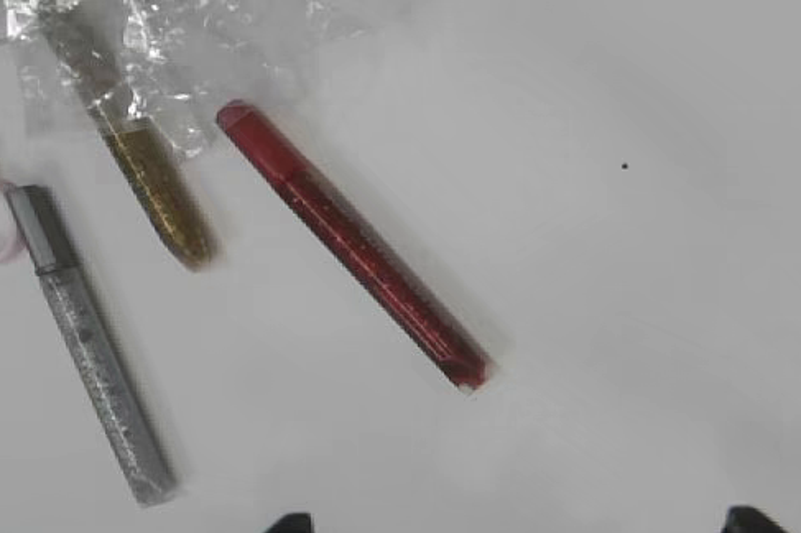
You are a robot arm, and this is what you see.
1. Estimate the physical length of the red glue stick located at column 354, row 245 from the picture.
130 mm
2. Using depth, how far is the red glue stick located at column 354, row 245 from the silver glue stick located at column 91, row 346?
115 mm
3. Can u tell how long the silver glue stick located at column 91, row 346 is
129 mm
